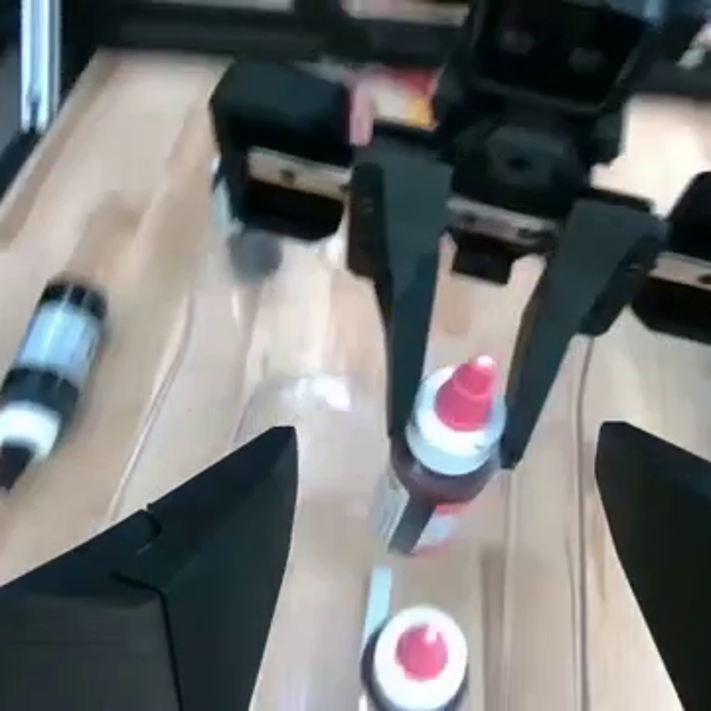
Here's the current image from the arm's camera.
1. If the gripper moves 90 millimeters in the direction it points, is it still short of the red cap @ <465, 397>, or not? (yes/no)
no
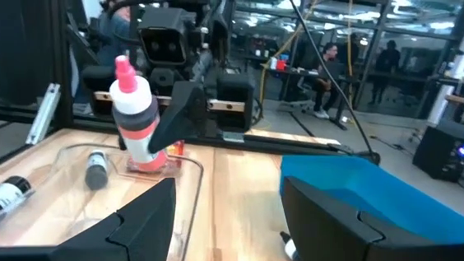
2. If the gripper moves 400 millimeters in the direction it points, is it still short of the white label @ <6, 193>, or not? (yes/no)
no
